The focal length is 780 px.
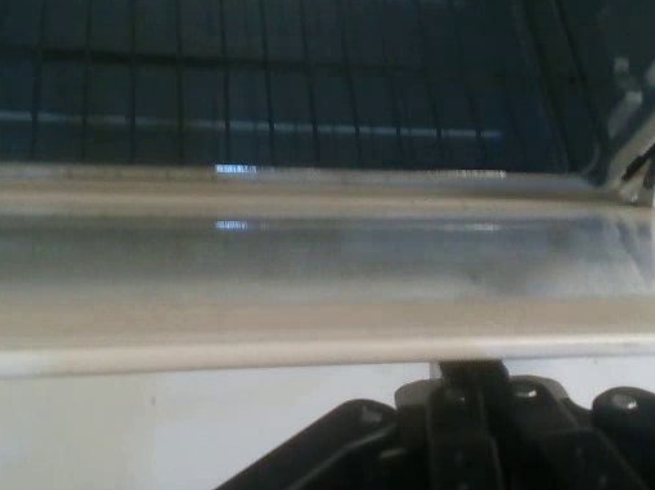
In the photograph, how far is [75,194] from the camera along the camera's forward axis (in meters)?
0.38

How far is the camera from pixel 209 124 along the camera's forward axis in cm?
43.7

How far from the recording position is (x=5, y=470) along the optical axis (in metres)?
0.34

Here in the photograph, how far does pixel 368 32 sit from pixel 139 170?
18.3cm

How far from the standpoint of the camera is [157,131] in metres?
0.43

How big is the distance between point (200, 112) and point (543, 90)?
0.22 metres

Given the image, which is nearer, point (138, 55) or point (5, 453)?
point (5, 453)

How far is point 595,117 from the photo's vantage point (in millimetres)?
450

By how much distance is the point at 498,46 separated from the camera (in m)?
0.51

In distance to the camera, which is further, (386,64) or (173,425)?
(386,64)

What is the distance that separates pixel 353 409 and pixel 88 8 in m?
0.39

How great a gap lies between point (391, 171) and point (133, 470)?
0.660 feet

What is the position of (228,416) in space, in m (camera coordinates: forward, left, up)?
(0.378, 0.048, -0.083)

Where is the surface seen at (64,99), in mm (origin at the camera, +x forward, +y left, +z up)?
(423, 142, 79)

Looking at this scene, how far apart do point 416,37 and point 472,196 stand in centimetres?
12.7

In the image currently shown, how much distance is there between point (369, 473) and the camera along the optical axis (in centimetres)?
12.8

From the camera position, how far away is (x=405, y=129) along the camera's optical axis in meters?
0.47

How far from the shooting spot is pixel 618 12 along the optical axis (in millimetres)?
430

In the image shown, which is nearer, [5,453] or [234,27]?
[5,453]

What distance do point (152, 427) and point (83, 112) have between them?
175mm

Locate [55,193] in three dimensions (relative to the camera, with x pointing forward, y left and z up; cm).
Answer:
(37.5, 13.0, 2.5)
